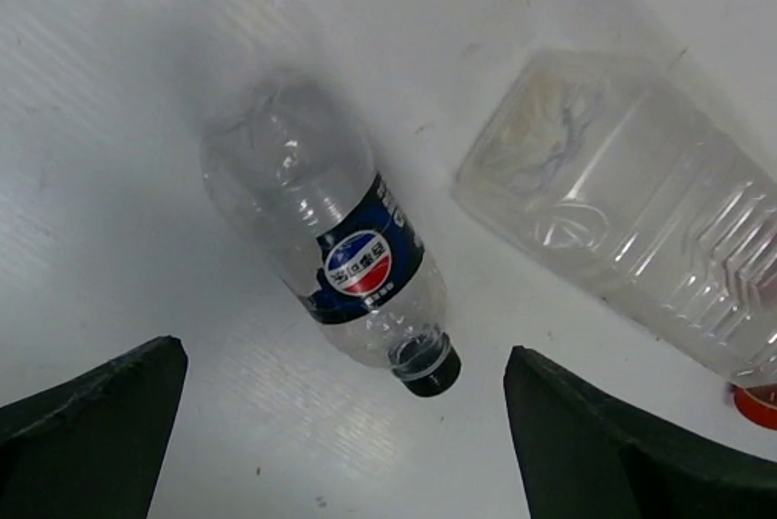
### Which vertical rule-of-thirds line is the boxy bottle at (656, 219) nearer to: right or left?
Right

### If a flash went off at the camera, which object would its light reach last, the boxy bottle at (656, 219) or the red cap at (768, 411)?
The red cap

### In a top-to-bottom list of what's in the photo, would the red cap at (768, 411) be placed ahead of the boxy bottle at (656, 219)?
No

